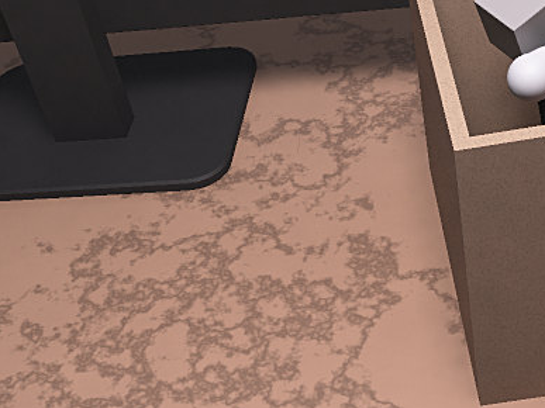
Question: Quick one: depth of the block located at (525,10) (mm)? Tell me briefly.
Answer: Around 524 millimetres.

Question: camera to the surface at (227,99) distance pls
Measure in mm. Answer in a sentence.
Answer: It's roughly 777 millimetres from the lens.

Question: please estimate depth for the bulb located at (540,68)
Measure in mm. Tell me briefly.
Answer: 518 millimetres from the camera.

